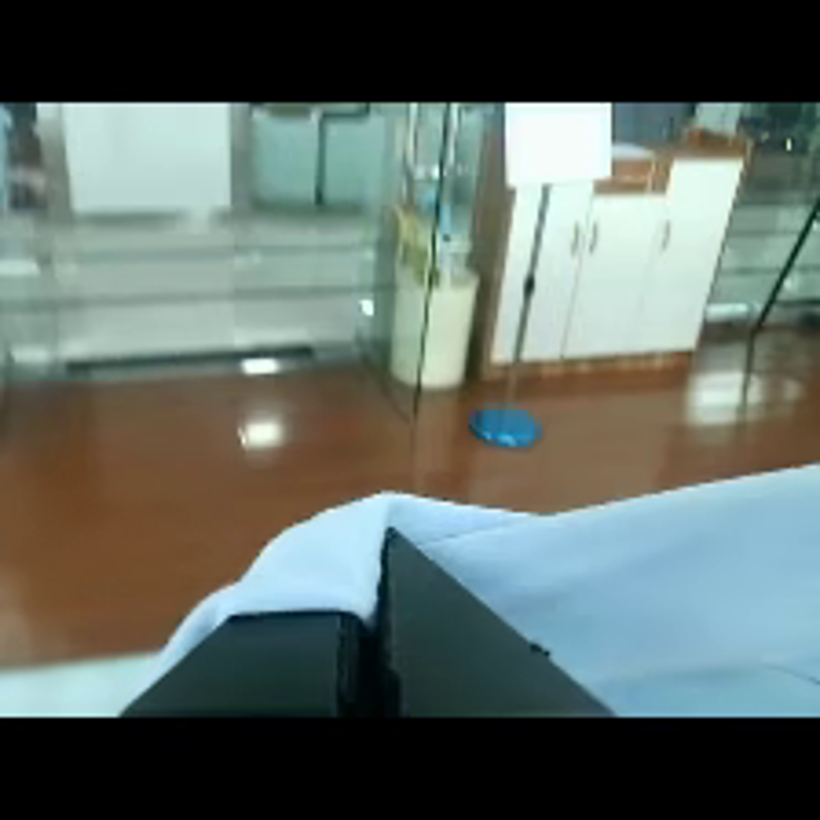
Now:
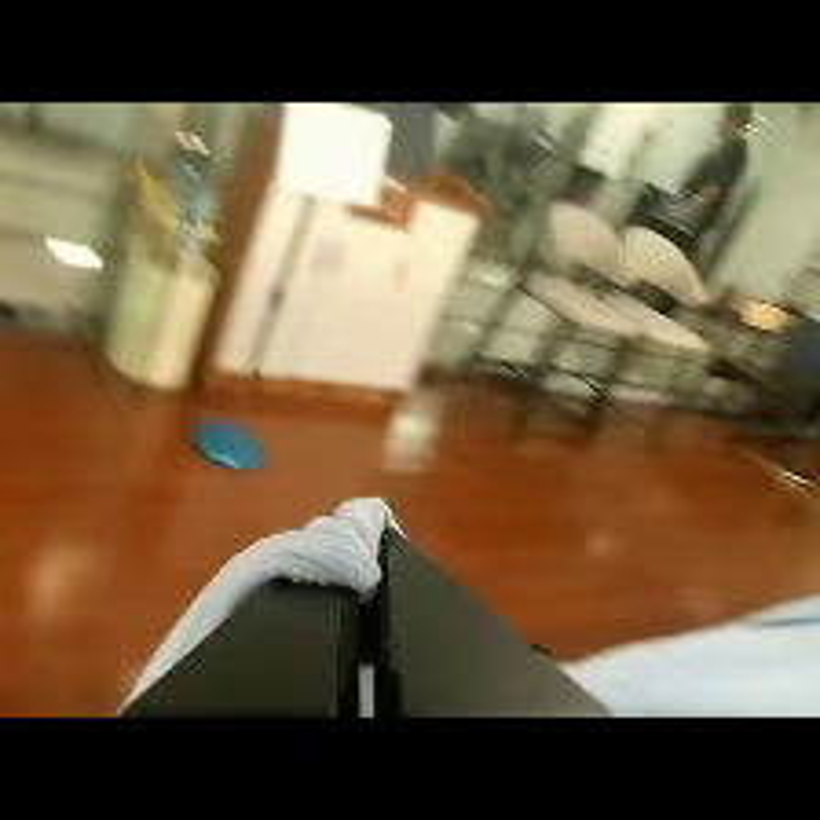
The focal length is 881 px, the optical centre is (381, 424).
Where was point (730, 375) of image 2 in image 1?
out of view
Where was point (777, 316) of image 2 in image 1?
out of view
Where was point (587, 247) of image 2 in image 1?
out of view
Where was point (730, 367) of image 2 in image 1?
out of view
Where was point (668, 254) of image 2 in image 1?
out of view
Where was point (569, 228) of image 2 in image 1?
out of view
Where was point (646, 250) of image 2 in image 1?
out of view
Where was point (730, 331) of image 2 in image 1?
out of view
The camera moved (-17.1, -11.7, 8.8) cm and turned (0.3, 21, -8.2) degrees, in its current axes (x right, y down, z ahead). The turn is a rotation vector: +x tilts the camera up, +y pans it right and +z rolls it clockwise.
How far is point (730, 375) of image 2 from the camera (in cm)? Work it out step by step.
In image 1: out of view, so can't triangulate
Depth ≈ 414.7 cm
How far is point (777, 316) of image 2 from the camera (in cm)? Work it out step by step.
In image 1: out of view, so can't triangulate
Depth ≈ 402.7 cm
